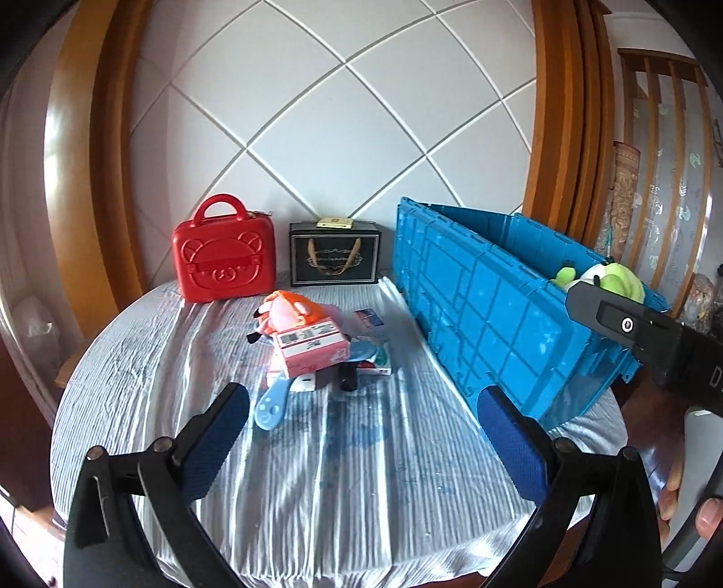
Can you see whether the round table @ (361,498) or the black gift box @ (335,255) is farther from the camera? The black gift box.
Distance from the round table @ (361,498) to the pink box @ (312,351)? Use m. Around 0.247 meters.
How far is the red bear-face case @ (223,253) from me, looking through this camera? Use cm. Around 67.2 centimeters.
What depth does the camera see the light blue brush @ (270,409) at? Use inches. Around 16.2 inches.
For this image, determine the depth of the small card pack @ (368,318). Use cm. Around 67.9 centimeters.
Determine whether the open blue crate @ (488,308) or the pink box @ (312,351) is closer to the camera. The open blue crate.
